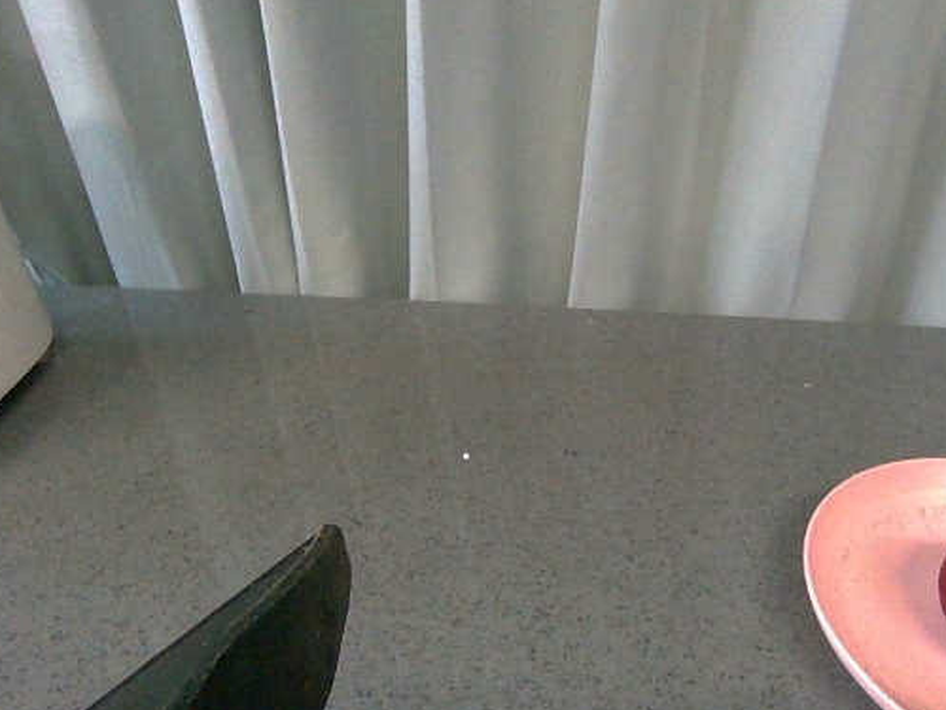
the plate at pixel (882, 534) lateral offset from jaws - right by 17.6 cm
the plate at pixel (882, 534) ahead of fingertips along the approach axis - 27.2 cm
